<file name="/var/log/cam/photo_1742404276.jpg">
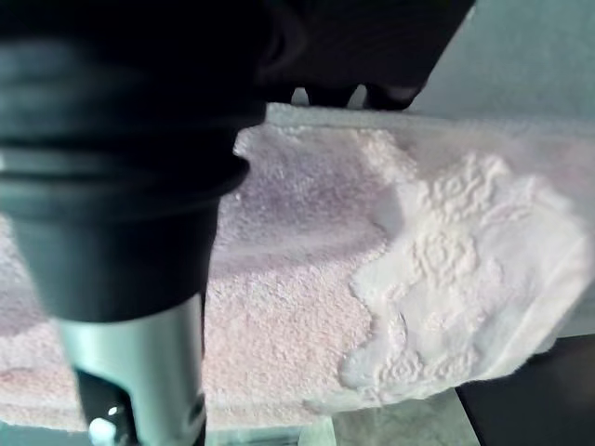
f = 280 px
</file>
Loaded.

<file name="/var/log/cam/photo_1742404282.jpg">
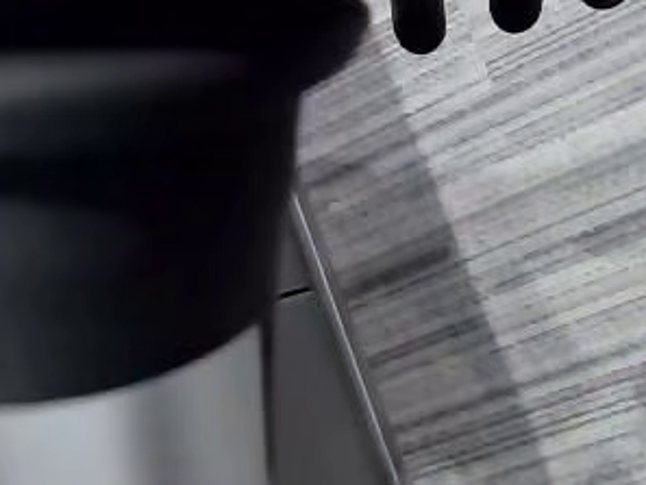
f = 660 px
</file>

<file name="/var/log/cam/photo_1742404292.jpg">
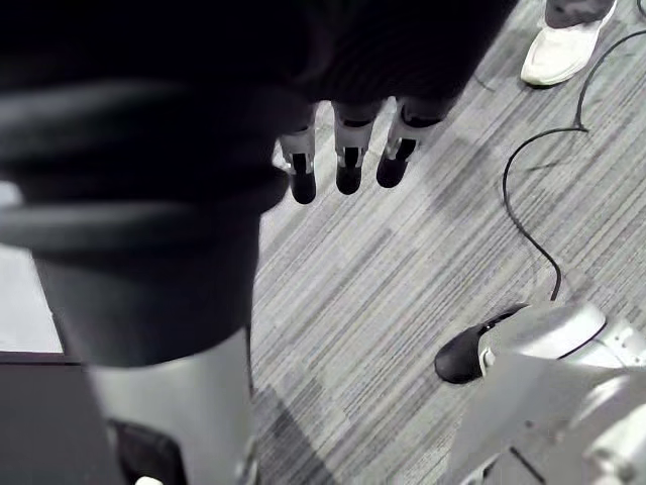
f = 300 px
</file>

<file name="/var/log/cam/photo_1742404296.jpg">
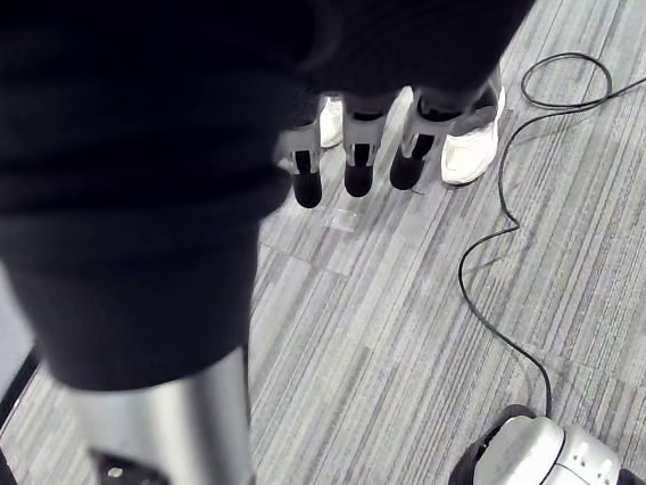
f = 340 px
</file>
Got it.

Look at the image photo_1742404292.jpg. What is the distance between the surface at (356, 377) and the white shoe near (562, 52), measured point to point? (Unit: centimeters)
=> The distance is about 76.7 centimeters.
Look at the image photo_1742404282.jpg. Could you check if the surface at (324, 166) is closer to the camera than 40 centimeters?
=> Nope
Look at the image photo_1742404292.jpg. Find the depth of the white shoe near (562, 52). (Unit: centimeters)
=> About 59.6 centimeters from the camera.
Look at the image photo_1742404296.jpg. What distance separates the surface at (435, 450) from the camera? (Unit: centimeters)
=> It's about 59.5 centimeters away.
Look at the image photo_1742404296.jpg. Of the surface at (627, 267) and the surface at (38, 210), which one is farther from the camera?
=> It would be the surface at (627, 267).
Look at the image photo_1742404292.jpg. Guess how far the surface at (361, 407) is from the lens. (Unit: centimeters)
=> About 61.1 centimeters from the camera.
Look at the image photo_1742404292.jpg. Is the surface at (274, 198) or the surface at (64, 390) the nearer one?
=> I'd say the surface at (274, 198).
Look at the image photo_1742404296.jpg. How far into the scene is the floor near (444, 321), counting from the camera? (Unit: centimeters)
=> 67.9 centimeters or so.
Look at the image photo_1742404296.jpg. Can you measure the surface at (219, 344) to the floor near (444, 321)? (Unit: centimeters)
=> I get 65.9 centimeters.
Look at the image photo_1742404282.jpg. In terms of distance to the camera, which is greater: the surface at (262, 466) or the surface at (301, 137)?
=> the surface at (301, 137)
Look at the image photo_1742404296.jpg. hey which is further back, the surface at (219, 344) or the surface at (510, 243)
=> The surface at (510, 243) is the farther one.
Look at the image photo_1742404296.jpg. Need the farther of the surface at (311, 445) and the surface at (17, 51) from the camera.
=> The surface at (311, 445), by depth.
